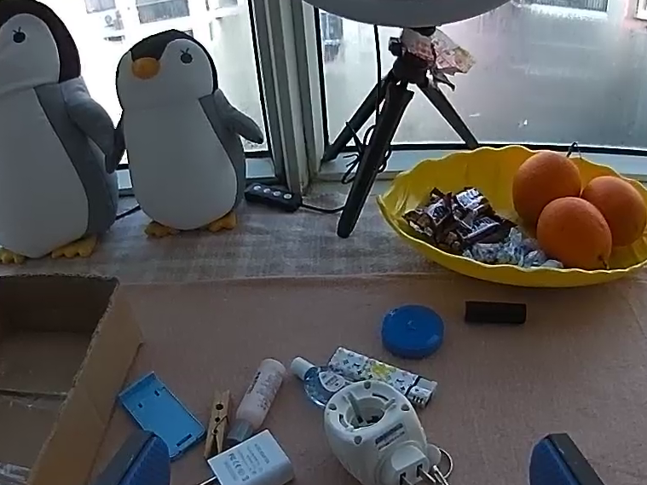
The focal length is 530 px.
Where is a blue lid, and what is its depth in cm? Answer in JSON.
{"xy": [412, 330], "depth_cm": 41.2}
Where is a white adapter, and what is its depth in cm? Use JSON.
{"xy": [375, 435], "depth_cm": 29.9}
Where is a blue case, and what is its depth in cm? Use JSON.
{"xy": [163, 412], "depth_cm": 37.3}
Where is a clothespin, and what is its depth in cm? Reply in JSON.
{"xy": [218, 422], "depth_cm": 35.8}
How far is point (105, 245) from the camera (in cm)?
55.3
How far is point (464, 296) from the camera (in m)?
0.46
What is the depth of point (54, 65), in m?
0.45
